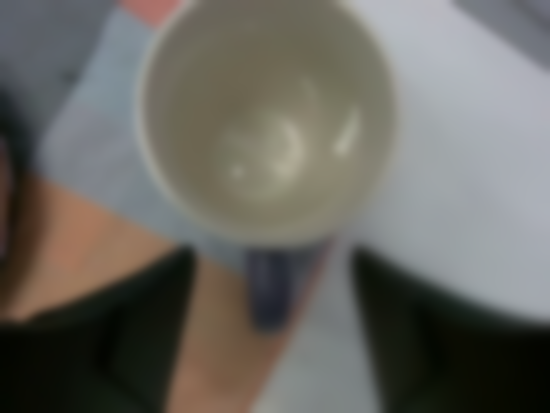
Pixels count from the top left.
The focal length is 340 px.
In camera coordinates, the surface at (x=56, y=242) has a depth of 7.3 in.
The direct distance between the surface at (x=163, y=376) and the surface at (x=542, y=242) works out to 9.6 in.
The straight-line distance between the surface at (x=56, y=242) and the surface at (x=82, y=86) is 3.4 in.
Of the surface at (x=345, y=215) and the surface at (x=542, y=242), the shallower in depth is the surface at (x=345, y=215).
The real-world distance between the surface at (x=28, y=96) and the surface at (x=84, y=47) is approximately 1.6 in.
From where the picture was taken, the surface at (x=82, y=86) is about 7.3 in away.
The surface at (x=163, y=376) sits 4.3 in from the camera.
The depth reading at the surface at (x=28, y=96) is 7.2 in.
